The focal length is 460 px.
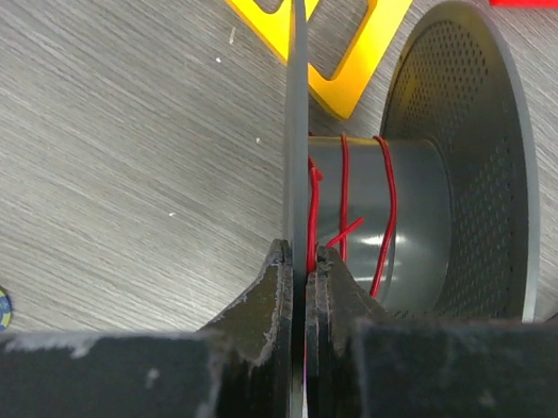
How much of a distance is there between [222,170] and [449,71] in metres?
0.164

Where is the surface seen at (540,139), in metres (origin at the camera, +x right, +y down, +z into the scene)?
(0.209, -0.055, 0.350)

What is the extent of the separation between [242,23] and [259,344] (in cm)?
25.7

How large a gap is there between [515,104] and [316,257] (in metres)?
0.080

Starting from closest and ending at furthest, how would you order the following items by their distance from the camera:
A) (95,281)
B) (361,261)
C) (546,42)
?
(361,261), (95,281), (546,42)

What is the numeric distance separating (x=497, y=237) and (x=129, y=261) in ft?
0.744

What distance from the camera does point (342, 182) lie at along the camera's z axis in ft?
0.598

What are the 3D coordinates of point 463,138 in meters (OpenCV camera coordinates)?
(0.072, -0.027, 0.172)

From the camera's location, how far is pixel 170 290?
30.7 cm

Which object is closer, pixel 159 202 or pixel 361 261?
pixel 361 261

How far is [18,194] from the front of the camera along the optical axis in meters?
0.280

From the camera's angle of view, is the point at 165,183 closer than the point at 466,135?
No

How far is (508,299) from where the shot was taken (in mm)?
138

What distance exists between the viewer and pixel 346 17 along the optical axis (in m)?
0.301

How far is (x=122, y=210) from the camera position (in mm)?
293

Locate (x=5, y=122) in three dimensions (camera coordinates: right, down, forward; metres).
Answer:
(-0.154, -0.049, 0.273)

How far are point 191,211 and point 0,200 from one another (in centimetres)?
10.7

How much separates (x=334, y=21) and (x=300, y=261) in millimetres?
226

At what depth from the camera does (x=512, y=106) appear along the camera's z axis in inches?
5.55

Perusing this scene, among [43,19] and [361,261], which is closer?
[361,261]

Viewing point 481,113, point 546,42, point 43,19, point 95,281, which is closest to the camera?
point 481,113

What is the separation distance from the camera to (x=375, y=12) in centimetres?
29.1

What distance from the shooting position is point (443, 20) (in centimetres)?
18.1
